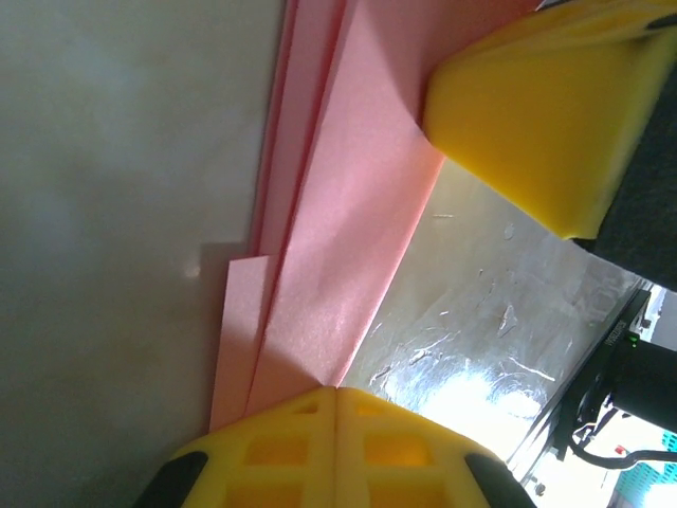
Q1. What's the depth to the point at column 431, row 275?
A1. ~4.4 in

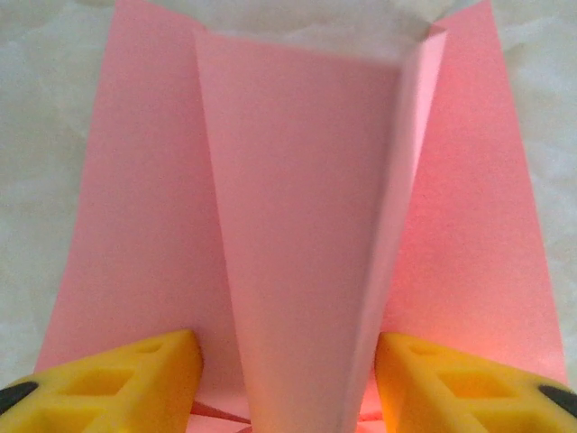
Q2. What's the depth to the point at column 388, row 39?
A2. ~3.3 in

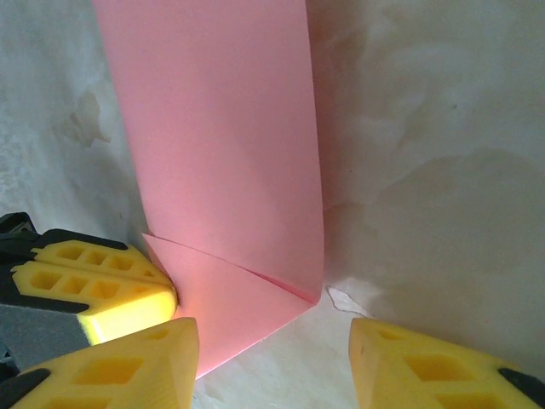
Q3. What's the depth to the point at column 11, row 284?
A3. ~5.1 in

